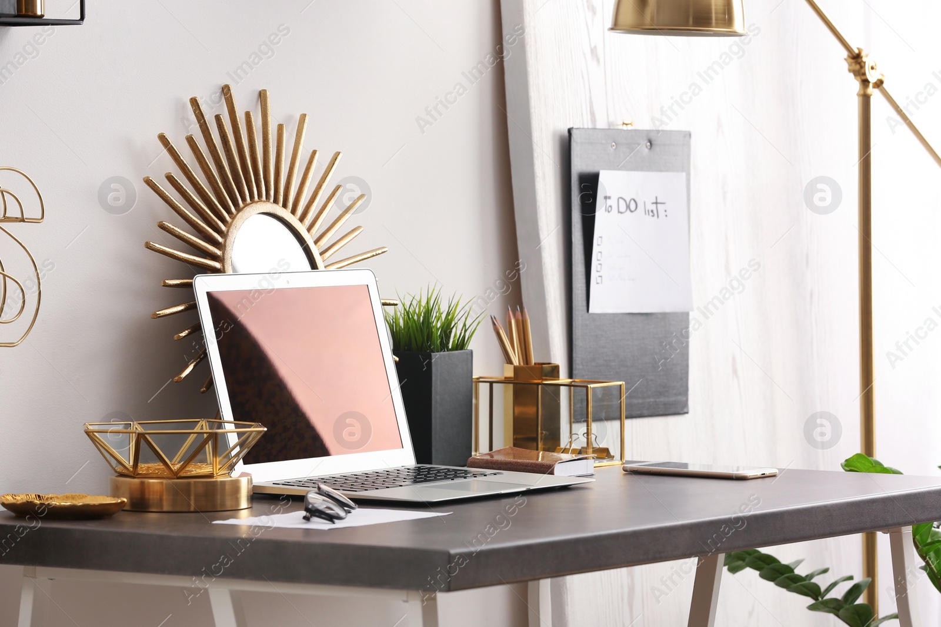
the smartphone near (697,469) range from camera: 173.2 cm
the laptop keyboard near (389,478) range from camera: 165.8 cm
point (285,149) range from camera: 182.2 cm
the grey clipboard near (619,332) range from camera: 212.7 cm
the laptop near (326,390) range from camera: 172.8 cm
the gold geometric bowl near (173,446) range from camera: 153.5 cm
